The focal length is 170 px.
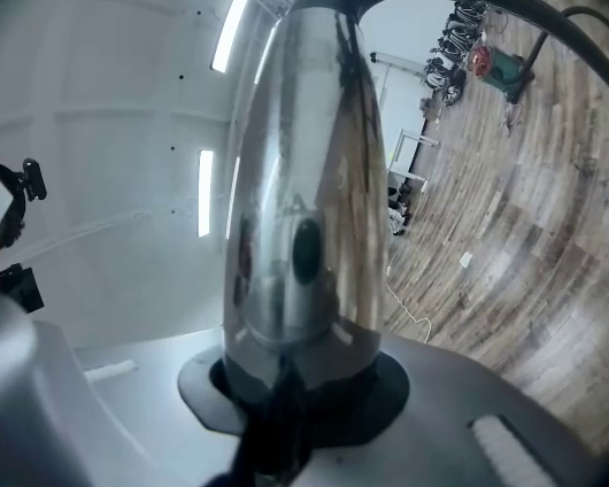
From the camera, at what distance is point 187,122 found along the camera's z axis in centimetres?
194.7

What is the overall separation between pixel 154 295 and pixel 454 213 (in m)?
4.410

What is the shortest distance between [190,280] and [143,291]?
97.9 centimetres

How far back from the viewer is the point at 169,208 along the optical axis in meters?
2.309

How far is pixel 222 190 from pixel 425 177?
145.07 inches

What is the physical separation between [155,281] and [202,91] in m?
3.240

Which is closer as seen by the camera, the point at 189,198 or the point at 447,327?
the point at 447,327

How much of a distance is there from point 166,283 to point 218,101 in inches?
131.22

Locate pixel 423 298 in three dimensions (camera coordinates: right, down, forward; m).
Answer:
(1.169, 0.548, 1.499)

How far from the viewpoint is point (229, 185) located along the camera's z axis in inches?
121.47

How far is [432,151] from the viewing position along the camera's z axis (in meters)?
2.360

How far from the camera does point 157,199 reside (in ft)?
6.813

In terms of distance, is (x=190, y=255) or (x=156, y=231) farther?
(x=190, y=255)

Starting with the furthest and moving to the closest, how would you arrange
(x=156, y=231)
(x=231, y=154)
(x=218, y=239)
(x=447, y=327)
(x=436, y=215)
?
(x=218, y=239)
(x=231, y=154)
(x=156, y=231)
(x=436, y=215)
(x=447, y=327)

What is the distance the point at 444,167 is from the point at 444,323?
193.9 cm

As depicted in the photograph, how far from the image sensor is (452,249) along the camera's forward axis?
1270 mm

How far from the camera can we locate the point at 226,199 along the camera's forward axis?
322.8cm

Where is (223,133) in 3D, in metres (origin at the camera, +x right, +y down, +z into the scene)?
(-1.443, -1.949, 2.582)

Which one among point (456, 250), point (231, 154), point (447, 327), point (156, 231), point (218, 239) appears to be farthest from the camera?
point (218, 239)

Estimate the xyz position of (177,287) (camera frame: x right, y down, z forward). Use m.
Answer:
(-2.452, 0.889, 2.879)

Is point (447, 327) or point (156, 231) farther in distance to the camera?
point (156, 231)

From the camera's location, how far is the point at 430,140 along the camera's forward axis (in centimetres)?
243.0

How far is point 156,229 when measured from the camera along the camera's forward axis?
2227mm
